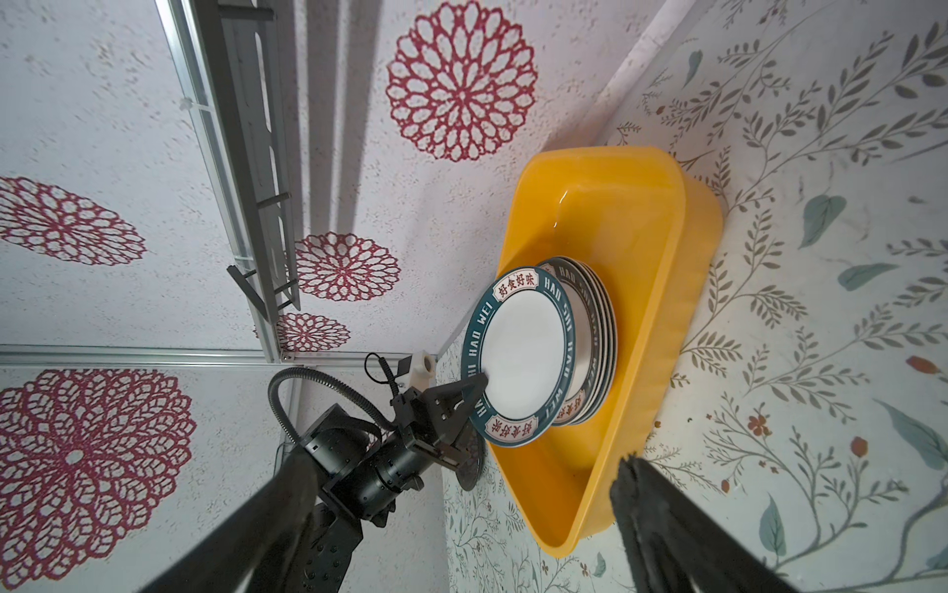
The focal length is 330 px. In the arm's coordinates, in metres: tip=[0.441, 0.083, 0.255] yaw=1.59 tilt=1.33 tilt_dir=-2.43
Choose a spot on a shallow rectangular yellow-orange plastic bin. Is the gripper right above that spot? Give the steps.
Shallow rectangular yellow-orange plastic bin: pixel (610, 206)
Where the gripper would land: (887, 451)
Error right in the picture: about -0.131 m
Error up in the picture: about 0.223 m
Picture right, in the arm's axes = (cos(yaw), sin(yaw)) = (cos(1.59), sin(1.59)) = (-0.019, 1.000)
Picture up, in the arm's axes = (-sin(yaw), cos(yaw)) = (-1.000, -0.019)
Move = error right * picture right + error up * picture up = -0.131 * (-0.019, 1.000) + 0.223 * (-1.000, -0.019) = (-0.221, -0.135) m
Target = tip + move = (0.441, 0.083) + (-0.221, -0.135) = (0.220, -0.052) m
Distance to move = sqrt((-0.221)^2 + (-0.135)^2) = 0.259 m
Lined up (within 0.02 m)? 0.259 >= 0.02, so no
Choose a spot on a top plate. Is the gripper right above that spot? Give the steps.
Top plate: pixel (521, 332)
Where the gripper would land: (887, 451)
Error right in the picture: about -0.219 m
Error up in the picture: about 0.106 m
Picture right, in the arm's axes = (cos(yaw), sin(yaw)) = (cos(1.59), sin(1.59)) = (-0.019, 1.000)
Picture up, in the arm's axes = (-sin(yaw), cos(yaw)) = (-1.000, -0.019)
Move = error right * picture right + error up * picture up = -0.219 * (-0.019, 1.000) + 0.106 * (-1.000, -0.019) = (-0.102, -0.221) m
Target = tip + move = (0.441, 0.083) + (-0.102, -0.221) = (0.339, -0.138) m
Distance to move = sqrt((-0.102)^2 + (-0.221)^2) = 0.243 m
Lined up (within 0.02 m)? 0.243 >= 0.02, so no
